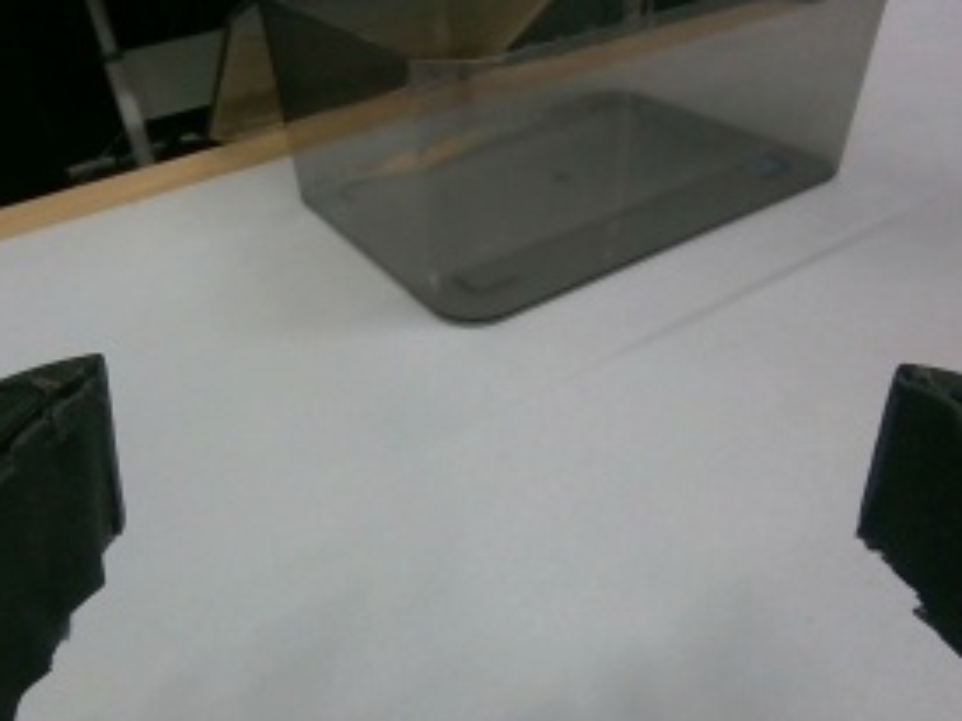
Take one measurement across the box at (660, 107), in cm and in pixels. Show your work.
Real span: about 25.2 cm
Endpoints: (293, 156), (859, 82)
Span in the image = sqrt((859 - 293)^2 + (156 - 82)^2) = 571 px
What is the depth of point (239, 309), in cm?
31.6
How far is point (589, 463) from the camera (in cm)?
23.1
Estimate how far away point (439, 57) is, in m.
0.413
